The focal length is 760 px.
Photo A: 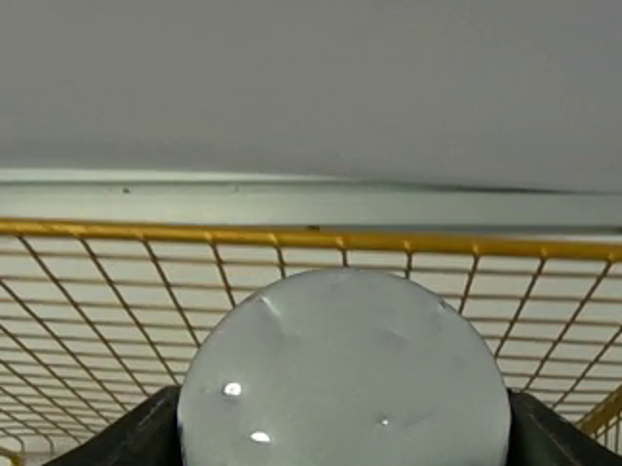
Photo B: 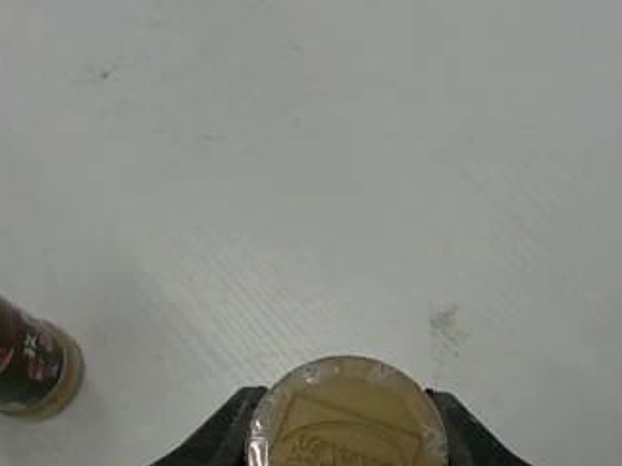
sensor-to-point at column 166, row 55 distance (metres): 0.355
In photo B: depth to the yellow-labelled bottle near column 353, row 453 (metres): 0.092
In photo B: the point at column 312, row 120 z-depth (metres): 0.336
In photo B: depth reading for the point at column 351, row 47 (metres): 0.349
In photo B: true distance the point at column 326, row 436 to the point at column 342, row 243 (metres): 0.222
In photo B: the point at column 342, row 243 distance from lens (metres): 0.313
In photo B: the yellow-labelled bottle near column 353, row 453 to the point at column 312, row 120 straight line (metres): 0.256
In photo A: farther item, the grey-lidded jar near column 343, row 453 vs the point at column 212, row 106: point at column 212, row 106
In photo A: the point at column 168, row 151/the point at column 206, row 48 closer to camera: point at column 206, row 48
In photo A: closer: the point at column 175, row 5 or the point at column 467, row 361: point at column 467, row 361
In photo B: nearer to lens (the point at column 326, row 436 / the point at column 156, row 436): point at column 326, row 436
